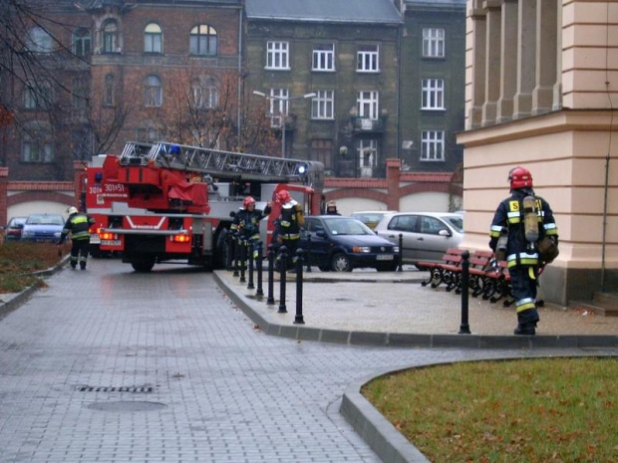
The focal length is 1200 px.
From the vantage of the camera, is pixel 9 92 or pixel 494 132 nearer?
pixel 494 132

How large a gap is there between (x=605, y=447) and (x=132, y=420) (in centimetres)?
375

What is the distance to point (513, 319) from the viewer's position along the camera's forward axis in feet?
53.6

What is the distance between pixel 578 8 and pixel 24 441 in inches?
469

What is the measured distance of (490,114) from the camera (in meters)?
22.4

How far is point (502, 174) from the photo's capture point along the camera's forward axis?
20.9 metres

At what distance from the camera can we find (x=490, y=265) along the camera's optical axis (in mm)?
19203

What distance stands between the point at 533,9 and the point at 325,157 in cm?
5345

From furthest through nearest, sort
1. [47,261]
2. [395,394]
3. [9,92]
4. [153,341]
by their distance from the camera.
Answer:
[9,92] > [47,261] > [153,341] > [395,394]

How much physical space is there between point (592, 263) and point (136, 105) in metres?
54.0

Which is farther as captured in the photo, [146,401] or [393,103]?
[393,103]

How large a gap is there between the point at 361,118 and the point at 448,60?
6.81 meters

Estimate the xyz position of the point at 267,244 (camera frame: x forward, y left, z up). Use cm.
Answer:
(3231, 111, -35)

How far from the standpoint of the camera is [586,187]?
691 inches

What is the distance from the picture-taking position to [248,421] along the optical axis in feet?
30.1

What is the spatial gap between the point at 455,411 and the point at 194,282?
61.0 feet

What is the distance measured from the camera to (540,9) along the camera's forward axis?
19453mm

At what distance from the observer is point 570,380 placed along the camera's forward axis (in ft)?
33.0

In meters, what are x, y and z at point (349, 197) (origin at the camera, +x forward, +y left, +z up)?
(65.38, -2.20, 1.85)

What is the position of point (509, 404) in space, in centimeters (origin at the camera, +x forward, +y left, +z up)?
(881, -148, -127)

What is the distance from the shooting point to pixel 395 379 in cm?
1042

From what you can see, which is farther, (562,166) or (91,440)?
(562,166)

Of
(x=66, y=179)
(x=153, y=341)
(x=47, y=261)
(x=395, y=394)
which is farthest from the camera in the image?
(x=66, y=179)
